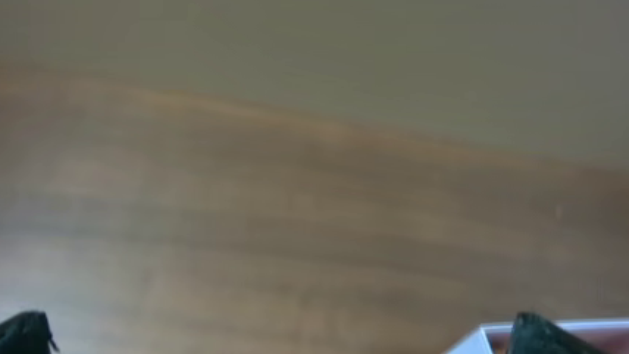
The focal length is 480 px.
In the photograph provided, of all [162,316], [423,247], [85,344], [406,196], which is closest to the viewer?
[85,344]

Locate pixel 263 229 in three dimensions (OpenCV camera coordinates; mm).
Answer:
(-61, 63, 567)

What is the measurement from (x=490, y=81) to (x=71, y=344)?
57.9cm

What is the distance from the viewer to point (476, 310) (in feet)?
1.83

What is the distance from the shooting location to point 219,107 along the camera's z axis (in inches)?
26.68

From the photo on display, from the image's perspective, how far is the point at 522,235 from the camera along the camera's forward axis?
2.102 feet

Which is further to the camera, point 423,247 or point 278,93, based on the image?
point 278,93

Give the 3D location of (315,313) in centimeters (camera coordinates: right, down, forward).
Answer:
(0.0, 14.6, 51.3)

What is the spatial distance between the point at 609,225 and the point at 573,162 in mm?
113

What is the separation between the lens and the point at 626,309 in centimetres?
60.0

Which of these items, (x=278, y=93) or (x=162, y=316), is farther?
(x=278, y=93)

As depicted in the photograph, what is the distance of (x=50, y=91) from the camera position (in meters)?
0.63

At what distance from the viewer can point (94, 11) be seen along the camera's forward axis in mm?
579

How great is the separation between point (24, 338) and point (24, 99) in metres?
0.65

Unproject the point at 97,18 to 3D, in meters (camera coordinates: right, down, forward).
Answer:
(-0.279, -0.204, 0.589)

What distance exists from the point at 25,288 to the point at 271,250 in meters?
0.26

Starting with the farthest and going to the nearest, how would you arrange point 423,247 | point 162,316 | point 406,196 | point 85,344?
point 406,196, point 423,247, point 162,316, point 85,344

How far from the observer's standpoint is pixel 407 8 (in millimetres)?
564

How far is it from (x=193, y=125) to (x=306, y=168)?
16.7 cm

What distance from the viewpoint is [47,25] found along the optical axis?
599mm

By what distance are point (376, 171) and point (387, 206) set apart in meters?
0.06

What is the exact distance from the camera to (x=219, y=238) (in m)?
0.55
